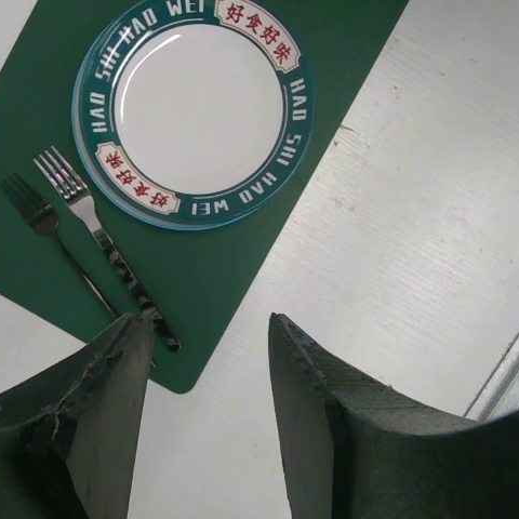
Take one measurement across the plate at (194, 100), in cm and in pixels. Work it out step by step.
Physical size ~ 20.7 cm
Opposite edges: (72, 115), (313, 115)
Size in pixels = 313 - 72 = 241 px
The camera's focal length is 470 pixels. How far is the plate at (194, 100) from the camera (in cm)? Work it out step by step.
Depth = focal length * physical size / size in pixels = 470 * 20.7 / 241 = 40.4 cm
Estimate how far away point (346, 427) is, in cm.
6.6
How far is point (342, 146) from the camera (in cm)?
41.7
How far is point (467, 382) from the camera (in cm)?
42.8
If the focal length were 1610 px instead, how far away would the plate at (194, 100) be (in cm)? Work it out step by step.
Depth = focal length * physical size / size in pixels = 1610 * 20.7 / 241 = 138.3 cm
